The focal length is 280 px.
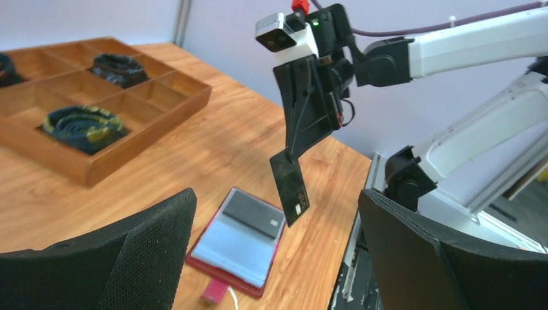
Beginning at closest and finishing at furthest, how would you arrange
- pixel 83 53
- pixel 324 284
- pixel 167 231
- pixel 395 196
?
pixel 167 231
pixel 324 284
pixel 395 196
pixel 83 53

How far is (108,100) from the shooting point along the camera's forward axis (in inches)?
17.65

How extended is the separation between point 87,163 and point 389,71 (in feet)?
1.32

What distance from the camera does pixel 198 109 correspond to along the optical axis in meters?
0.60

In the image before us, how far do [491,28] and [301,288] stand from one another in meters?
0.41

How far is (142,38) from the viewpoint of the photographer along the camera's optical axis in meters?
0.79

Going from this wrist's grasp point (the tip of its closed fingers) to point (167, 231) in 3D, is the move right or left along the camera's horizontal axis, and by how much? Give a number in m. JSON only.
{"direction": "left", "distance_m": 0.044}

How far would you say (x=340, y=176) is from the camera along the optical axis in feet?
2.06

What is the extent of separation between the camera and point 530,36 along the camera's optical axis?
0.34m

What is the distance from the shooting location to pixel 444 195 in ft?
2.49

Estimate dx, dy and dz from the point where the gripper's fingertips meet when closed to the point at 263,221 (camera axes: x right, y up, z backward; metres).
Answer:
(-0.023, -0.075, -0.265)

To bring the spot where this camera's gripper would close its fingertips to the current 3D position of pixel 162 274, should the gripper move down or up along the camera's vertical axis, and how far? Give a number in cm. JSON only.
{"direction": "down", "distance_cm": 2.7}

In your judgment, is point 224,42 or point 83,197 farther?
point 224,42

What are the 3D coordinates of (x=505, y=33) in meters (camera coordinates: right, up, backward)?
(0.279, 0.153, -0.341)

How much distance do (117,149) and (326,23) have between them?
329 millimetres

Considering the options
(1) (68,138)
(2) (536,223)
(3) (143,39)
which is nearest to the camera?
(1) (68,138)

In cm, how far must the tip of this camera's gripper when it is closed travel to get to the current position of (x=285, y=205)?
17.2

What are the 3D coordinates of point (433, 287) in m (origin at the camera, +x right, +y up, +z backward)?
(0.044, -0.036, -0.078)

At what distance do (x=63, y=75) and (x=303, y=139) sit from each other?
0.41m

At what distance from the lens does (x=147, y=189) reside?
394 mm

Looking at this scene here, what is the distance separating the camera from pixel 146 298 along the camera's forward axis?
9.4 cm

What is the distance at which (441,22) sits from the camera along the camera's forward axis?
0.64 m

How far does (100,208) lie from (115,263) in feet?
1.06

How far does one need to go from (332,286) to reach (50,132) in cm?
40.8

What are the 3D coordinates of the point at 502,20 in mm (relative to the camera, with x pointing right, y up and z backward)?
(274, 169, -339)

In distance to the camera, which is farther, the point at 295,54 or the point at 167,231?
the point at 295,54

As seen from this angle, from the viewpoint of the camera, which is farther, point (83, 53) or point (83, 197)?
point (83, 53)
